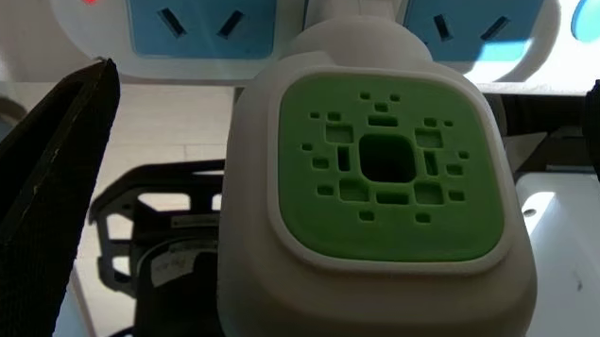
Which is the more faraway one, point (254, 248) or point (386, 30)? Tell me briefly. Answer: Point (386, 30) is further away.
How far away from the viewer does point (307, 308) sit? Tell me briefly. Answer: Point (307, 308) sits about 0.087 m away.
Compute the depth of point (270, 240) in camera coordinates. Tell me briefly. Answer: Its depth is about 0.092 m.
